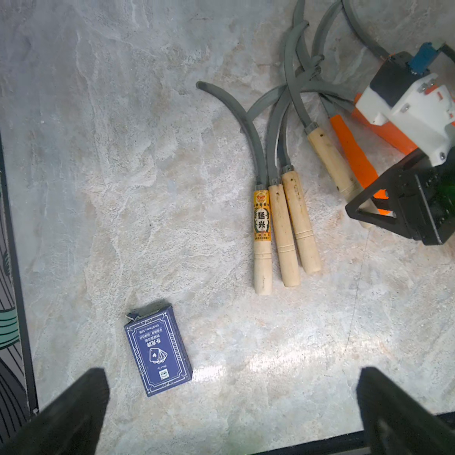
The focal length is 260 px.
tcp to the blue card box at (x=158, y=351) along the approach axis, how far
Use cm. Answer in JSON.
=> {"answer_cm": 16.4}
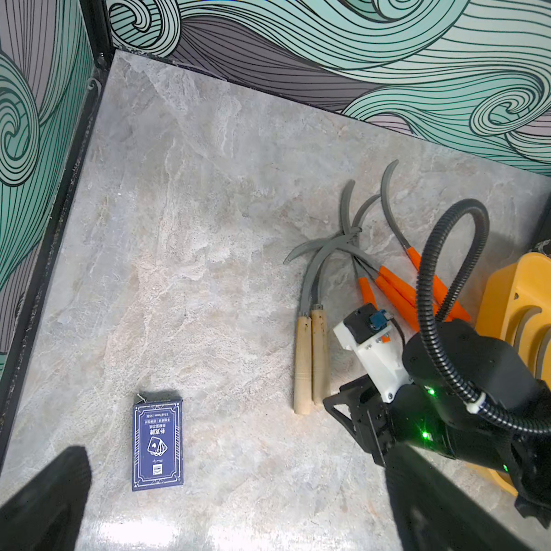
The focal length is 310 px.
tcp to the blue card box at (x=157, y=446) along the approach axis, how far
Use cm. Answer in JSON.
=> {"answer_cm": 18.8}
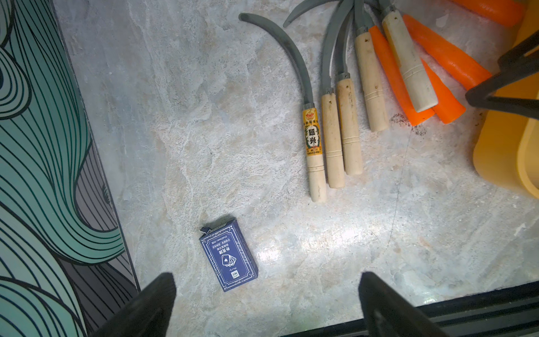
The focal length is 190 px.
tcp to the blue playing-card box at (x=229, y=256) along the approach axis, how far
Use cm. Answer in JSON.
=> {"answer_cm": 14.4}
